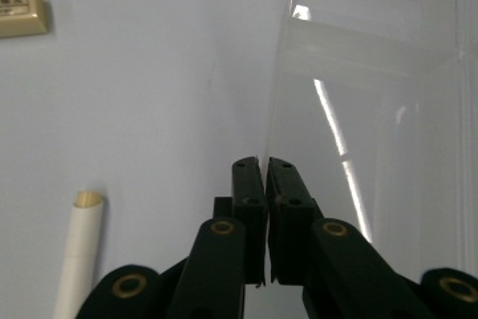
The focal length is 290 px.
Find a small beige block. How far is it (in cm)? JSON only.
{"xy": [5, 16], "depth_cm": 14.5}
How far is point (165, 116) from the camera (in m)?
0.155
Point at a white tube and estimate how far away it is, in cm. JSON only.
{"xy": [80, 253], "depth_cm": 12.4}
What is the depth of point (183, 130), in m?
0.154
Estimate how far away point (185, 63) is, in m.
0.164
